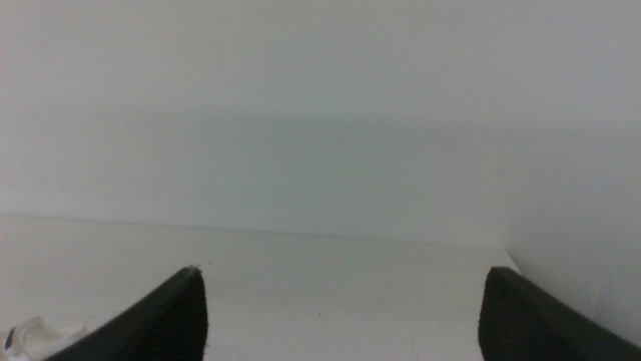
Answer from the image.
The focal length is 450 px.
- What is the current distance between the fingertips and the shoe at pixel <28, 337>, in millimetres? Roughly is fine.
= 428
